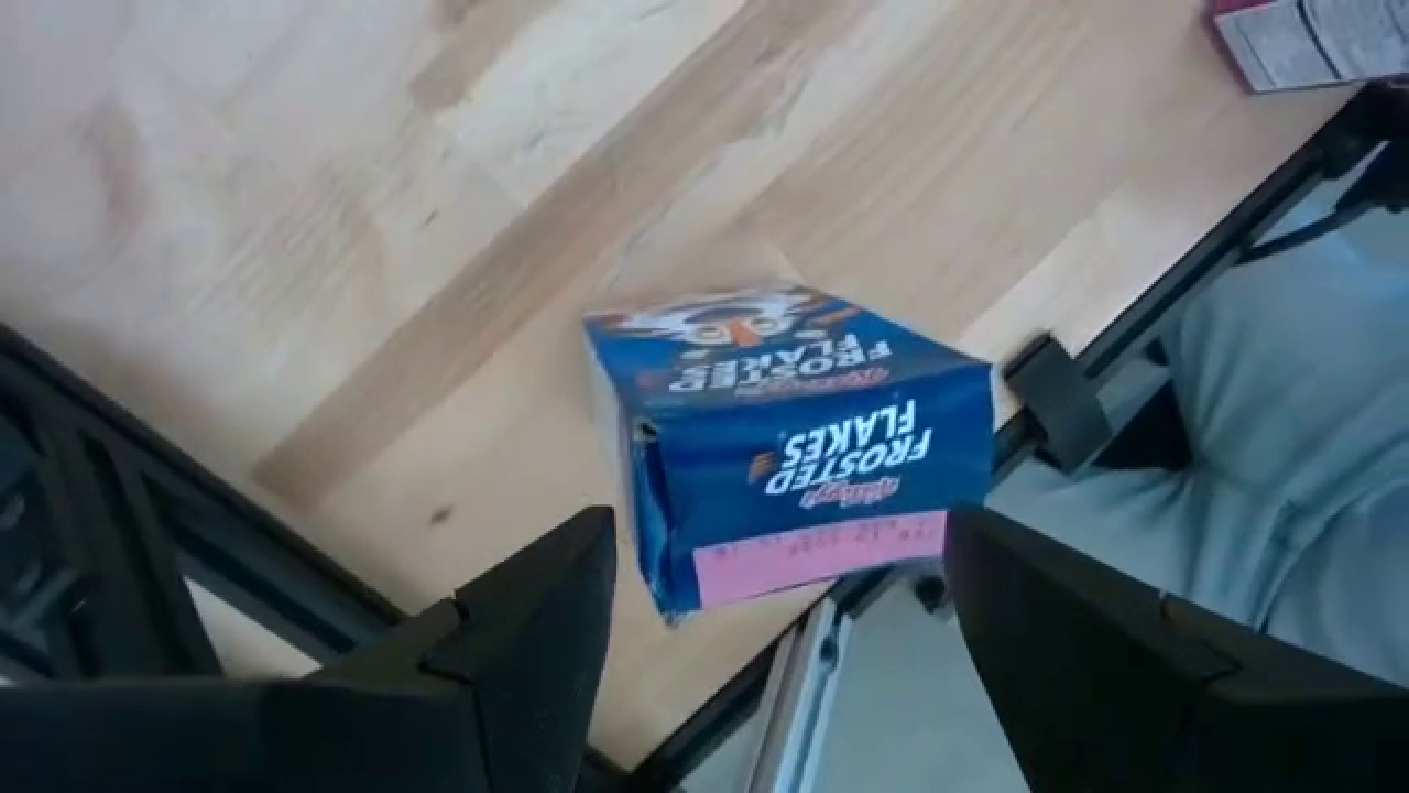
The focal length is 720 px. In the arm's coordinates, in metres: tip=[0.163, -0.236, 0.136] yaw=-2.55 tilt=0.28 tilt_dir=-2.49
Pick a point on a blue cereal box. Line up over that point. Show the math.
Blue cereal box: pixel (800, 417)
Spot straight below the gripper: (742, 483)
Gap right in the image ~ 0.012 m
Gap up in the image ~ 0.010 m
Image right, in the arm's axes = (cos(yaw), sin(yaw)) = (cos(-2.55), sin(-2.55)) = (-0.830, -0.558)
Image up, in the arm's axes = (-sin(yaw), cos(yaw)) = (0.558, -0.830)
Move = gap right * image right + gap up * image up = 0.012 * (-0.830, -0.558) + 0.010 * (0.558, -0.830) = (-0.004, -0.015) m
Target = tip + move = (0.163, -0.236) + (-0.004, -0.015) = (0.159, -0.251) m
Distance to move = sqrt((-0.004)**2 + (-0.015)**2) = 0.016 m
Lined up before moving (within 0.02 m)? 0.016 < 0.02, so yes
